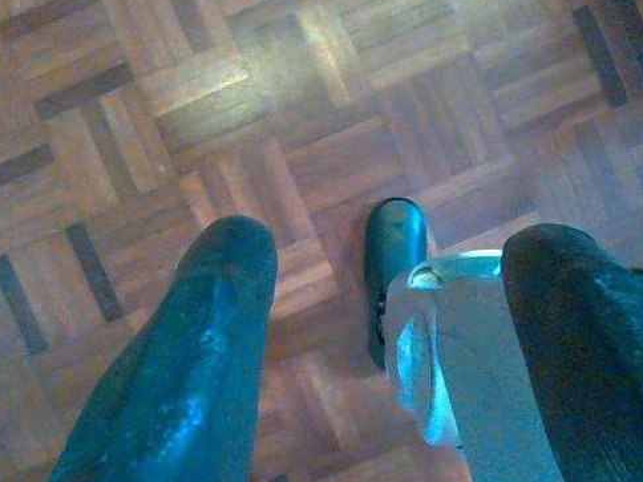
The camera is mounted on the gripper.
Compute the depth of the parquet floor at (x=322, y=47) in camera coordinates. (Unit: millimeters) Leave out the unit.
641
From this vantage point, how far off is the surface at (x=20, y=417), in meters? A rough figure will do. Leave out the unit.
0.70
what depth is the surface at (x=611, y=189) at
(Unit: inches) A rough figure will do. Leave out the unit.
25
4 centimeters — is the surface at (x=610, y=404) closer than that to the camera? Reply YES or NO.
NO
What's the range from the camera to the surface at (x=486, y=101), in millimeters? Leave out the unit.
637
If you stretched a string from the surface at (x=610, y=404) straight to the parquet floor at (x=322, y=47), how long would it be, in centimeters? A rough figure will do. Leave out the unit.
63
